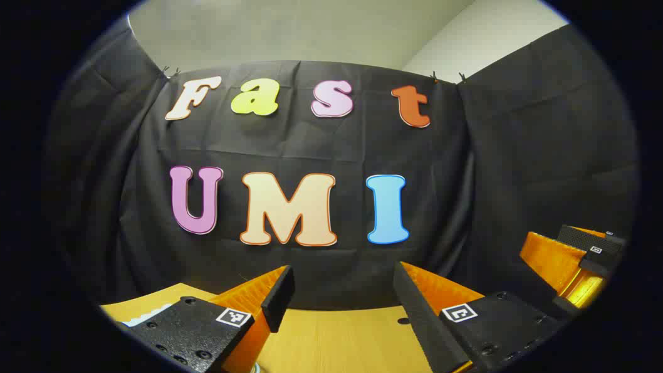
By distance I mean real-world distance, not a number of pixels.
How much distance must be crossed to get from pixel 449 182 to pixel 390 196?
286mm

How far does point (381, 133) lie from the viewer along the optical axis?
82.6cm

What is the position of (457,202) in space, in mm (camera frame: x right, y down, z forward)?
(541, 86, 743)

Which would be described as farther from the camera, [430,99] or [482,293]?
[430,99]

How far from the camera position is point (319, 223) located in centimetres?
72.2

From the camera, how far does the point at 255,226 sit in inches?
27.29

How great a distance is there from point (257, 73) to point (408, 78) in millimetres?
827

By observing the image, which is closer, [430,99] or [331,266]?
[331,266]

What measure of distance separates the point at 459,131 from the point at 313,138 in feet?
2.36

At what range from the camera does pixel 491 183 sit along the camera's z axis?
674mm

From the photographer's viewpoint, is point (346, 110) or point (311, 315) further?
point (346, 110)

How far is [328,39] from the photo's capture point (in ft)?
5.80

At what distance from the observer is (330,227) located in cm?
73.5

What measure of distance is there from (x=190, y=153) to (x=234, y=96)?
357mm

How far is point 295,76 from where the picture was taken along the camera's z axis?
83.8 centimetres

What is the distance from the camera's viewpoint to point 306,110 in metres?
0.82

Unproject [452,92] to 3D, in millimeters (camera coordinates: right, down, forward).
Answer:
(701, -617, 889)
